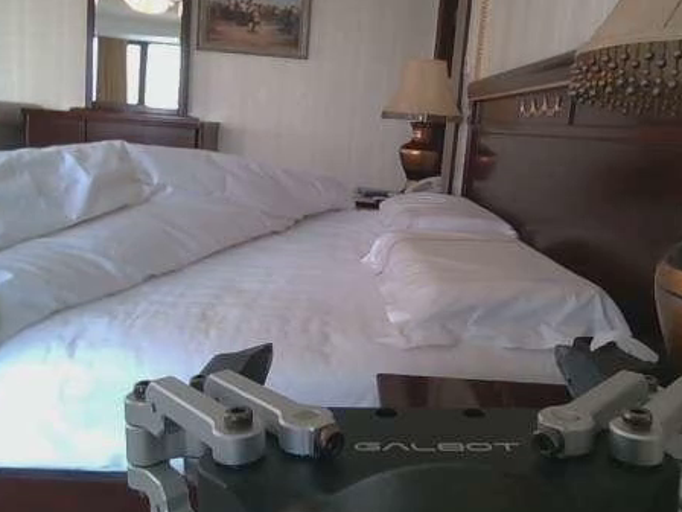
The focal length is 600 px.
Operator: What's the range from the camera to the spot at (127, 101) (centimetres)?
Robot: 436.4 cm
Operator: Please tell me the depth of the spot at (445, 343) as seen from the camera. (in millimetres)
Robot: 1041 mm
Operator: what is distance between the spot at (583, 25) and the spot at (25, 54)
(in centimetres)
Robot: 409.9 cm
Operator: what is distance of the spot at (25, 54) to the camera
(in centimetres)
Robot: 432.3 cm
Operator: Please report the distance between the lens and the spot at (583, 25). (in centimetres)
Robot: 155.6 cm
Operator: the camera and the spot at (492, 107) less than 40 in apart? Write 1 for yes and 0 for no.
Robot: 0
